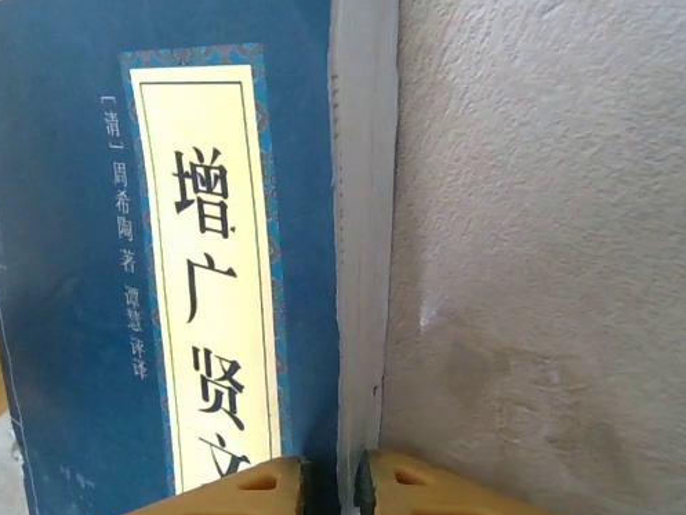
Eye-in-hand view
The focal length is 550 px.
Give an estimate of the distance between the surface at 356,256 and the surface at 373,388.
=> 0.9 in
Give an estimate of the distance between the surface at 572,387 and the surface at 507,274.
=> 0.7 in
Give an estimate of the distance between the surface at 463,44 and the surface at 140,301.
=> 3.0 in
